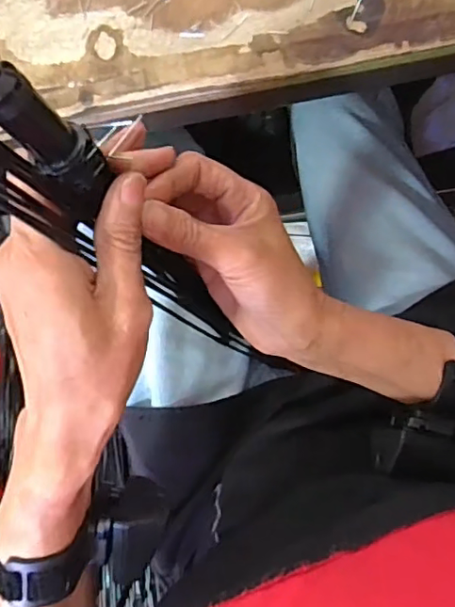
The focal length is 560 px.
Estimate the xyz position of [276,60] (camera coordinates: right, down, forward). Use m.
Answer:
(0.035, -0.154, 0.357)

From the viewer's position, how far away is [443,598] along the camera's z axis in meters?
0.22

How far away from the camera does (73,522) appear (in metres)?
0.31

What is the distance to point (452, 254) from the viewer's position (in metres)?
0.50

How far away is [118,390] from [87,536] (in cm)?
10.6

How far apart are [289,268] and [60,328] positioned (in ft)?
0.39

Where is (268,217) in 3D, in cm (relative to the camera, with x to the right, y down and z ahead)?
(2.6, -4.8, 31.3)

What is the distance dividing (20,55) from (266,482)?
347 mm

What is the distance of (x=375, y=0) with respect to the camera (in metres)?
0.34

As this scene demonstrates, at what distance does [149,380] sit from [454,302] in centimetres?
29.8

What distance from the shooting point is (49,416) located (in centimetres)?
26.5

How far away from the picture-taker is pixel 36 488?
27.9 cm

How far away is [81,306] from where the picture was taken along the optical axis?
243 mm

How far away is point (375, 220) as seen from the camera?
1.735 feet

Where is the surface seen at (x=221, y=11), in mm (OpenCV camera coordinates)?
(0, -188, 367)

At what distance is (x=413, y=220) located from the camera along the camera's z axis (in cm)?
51.5
